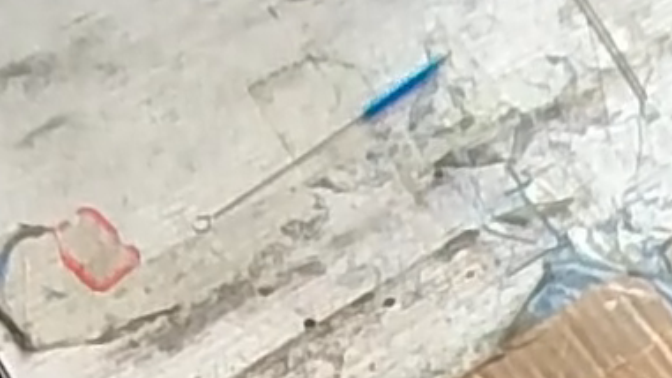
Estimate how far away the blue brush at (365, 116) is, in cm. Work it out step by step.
Opposite edges: (197, 231), (445, 61)
Physical span parallel to the image plane ≈ 12.2 cm
Apparent span = √((445 - 197)² + (231 - 61)²) = 301 px
Focal length ≈ 1140 px
Depth = focal length × physical span / apparent span = 1140 × 12.2 / 301 = 46.2 cm
